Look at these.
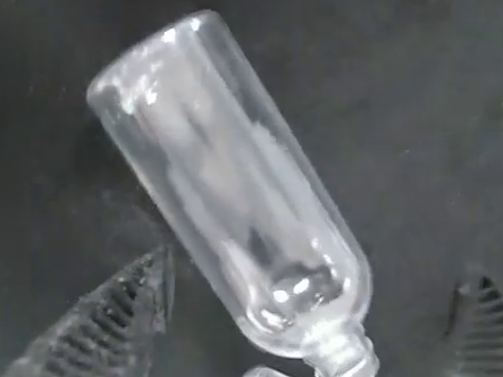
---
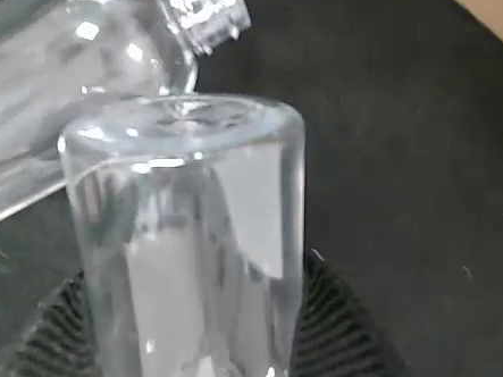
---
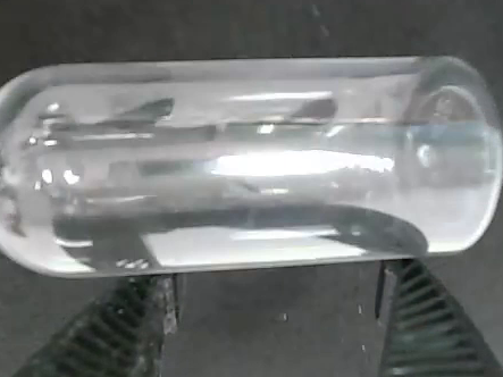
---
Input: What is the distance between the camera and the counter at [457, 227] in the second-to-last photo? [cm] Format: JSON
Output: {"answer_cm": 16.3}
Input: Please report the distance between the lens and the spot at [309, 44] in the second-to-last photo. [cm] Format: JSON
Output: {"answer_cm": 13.8}
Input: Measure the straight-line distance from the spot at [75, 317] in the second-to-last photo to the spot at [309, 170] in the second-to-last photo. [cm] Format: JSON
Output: {"answer_cm": 7.8}
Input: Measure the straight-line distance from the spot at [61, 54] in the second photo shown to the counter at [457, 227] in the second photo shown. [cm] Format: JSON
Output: {"answer_cm": 12.5}
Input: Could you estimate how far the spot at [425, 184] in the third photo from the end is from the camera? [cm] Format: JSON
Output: {"answer_cm": 17.2}
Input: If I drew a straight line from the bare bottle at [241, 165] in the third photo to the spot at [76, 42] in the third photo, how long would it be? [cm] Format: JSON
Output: {"answer_cm": 4.5}
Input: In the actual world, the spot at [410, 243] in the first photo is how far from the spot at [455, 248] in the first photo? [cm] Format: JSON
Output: {"answer_cm": 1.5}
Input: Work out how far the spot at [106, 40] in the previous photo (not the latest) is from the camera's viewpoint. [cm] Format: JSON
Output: {"answer_cm": 12.8}
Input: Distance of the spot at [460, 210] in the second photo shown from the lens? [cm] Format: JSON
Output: {"answer_cm": 16.1}
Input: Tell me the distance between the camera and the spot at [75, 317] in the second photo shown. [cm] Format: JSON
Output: {"answer_cm": 10.4}
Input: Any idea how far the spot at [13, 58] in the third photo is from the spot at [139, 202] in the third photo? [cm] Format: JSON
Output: {"answer_cm": 4.1}
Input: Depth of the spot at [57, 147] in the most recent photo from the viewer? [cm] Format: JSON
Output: {"answer_cm": 11.7}
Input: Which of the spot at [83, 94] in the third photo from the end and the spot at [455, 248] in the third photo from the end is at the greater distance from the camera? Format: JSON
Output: {"answer": "spot at [455, 248] in the third photo from the end"}
